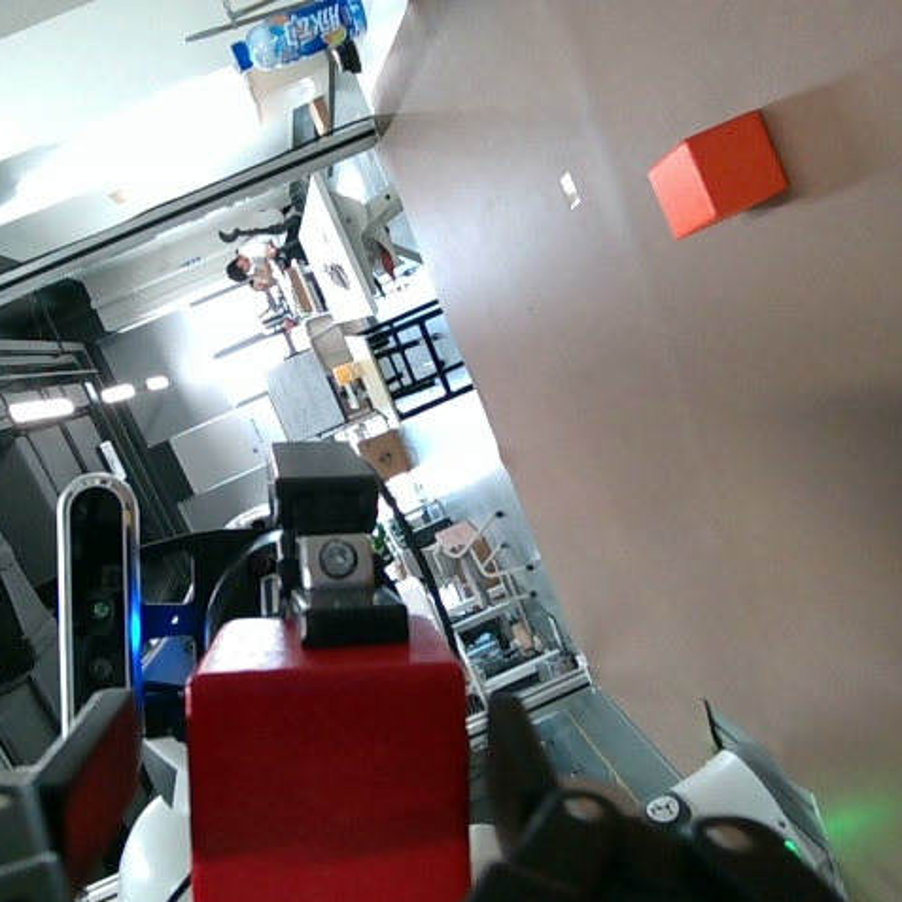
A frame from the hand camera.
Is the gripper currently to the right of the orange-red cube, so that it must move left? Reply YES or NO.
NO
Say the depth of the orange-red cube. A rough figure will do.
about 43 centimeters
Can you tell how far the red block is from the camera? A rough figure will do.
about 16 centimeters
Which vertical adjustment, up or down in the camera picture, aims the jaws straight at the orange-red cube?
up
